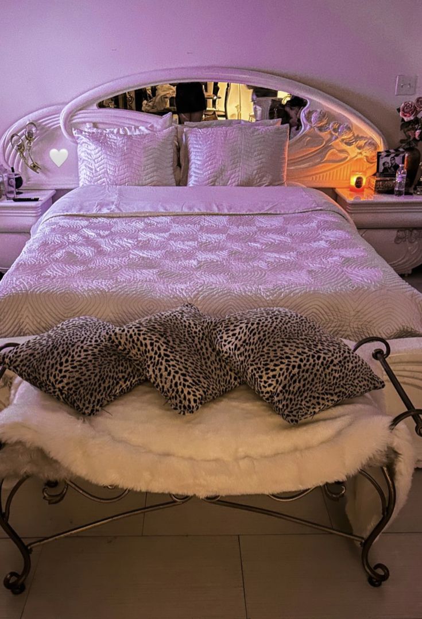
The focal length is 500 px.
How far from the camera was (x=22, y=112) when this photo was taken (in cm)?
311

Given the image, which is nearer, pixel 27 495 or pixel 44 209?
pixel 27 495

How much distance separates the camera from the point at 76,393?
1167mm

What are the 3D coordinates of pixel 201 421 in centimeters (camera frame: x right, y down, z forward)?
(-2, 27, 118)

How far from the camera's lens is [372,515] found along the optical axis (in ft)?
4.28

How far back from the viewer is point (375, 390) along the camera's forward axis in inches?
53.4

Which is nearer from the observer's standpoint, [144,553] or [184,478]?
[184,478]

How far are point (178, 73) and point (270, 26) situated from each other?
0.59 meters

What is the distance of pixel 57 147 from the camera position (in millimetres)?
3166

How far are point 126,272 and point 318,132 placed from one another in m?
1.91

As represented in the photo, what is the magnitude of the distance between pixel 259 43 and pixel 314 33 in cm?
33

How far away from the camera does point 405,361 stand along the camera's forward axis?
59.1 inches

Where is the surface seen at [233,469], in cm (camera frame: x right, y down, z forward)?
(5, 36, 110)

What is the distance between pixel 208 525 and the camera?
4.83 ft

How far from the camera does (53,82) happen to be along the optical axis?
3020 millimetres

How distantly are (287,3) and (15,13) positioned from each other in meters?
1.56

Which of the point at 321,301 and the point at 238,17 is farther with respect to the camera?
the point at 238,17

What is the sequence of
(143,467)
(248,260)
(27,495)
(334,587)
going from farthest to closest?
(248,260) > (27,495) > (334,587) > (143,467)

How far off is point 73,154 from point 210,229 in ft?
4.79

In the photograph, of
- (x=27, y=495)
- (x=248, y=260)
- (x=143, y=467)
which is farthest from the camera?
(x=248, y=260)

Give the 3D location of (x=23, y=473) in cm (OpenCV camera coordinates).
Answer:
(-43, 38, 115)

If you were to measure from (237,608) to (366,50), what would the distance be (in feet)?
9.78

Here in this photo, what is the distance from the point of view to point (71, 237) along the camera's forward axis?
209cm
